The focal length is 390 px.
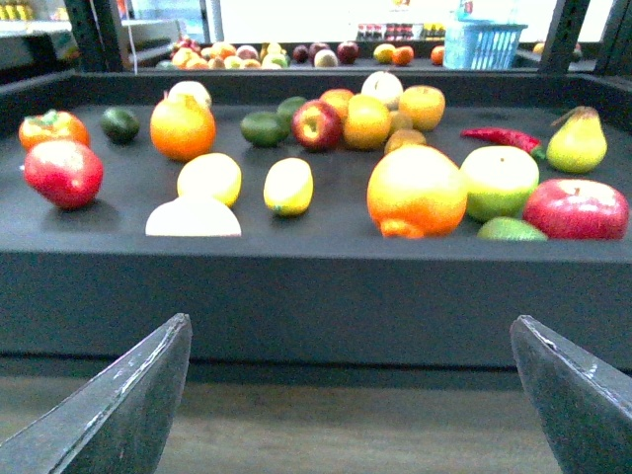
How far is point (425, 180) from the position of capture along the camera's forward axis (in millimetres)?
341

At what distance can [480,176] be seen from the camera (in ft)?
1.303

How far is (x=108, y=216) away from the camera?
442 millimetres

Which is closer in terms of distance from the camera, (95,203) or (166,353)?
(166,353)

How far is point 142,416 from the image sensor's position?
0.076 m

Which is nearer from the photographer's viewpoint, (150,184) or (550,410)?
(550,410)

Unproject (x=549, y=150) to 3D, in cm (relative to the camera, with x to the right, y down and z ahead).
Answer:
(33.7, -13.2, 56.3)

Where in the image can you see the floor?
(346,426)

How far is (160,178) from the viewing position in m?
0.546

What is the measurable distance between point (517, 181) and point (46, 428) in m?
0.418

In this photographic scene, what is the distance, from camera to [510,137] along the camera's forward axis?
633 mm

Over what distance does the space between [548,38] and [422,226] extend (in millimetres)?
871

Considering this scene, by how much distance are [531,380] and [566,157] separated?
0.555 m

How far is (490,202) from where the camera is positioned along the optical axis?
0.393m

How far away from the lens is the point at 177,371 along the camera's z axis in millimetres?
90

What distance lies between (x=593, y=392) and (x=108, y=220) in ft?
1.514

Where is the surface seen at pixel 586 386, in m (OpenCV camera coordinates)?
(0.052, 0.028, 0.075)

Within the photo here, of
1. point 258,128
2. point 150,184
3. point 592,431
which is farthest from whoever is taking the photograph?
point 258,128
